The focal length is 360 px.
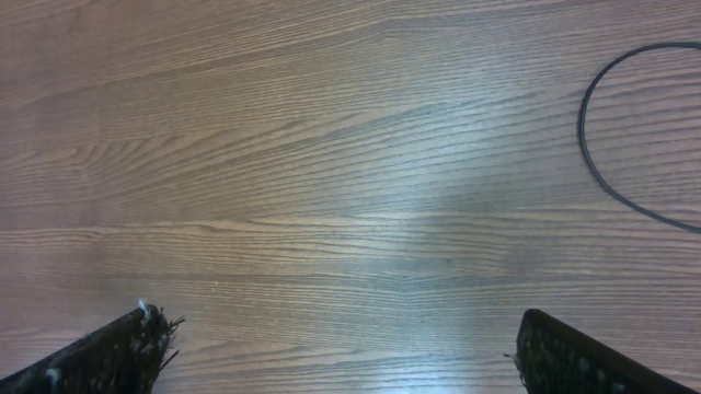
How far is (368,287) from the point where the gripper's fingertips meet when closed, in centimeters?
33.8

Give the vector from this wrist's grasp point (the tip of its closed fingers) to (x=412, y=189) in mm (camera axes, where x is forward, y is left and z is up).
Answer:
(311, -74, 41)

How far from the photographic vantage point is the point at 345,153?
425 mm

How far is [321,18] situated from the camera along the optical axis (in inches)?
16.80

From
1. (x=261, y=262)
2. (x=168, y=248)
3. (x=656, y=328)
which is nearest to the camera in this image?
(x=656, y=328)

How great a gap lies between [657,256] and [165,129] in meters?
0.596

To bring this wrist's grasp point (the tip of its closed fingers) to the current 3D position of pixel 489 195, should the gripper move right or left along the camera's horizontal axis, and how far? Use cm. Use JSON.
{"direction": "right", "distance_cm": 15.3}

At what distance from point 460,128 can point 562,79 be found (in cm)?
11.0

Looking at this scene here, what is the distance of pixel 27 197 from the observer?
22.39 inches

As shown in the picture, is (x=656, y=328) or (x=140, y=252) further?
(x=140, y=252)

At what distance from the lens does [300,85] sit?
1.433ft

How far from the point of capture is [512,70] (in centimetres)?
37.3

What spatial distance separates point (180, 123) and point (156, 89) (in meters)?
0.063

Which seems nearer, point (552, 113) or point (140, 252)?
point (552, 113)

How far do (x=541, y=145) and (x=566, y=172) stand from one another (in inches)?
1.47

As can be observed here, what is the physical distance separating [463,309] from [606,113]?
250 millimetres

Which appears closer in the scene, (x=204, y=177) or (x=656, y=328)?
(x=656, y=328)

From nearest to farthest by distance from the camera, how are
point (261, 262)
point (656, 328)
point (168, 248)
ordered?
point (656, 328), point (261, 262), point (168, 248)

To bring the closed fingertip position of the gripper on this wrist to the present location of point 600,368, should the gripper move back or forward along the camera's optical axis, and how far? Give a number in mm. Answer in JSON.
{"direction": "back", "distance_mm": 28}

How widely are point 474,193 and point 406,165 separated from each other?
0.263 ft

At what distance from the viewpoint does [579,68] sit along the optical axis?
1.170 feet

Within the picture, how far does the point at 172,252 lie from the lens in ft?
1.630

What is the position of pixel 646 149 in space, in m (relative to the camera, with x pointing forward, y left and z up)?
(0.344, -0.293, 0.045)

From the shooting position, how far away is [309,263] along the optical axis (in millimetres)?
442

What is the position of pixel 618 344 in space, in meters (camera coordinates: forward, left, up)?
(0.356, -0.274, -0.151)

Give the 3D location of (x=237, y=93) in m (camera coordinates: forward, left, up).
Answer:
(0.461, 0.144, 0.132)

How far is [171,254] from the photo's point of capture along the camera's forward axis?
0.497 meters
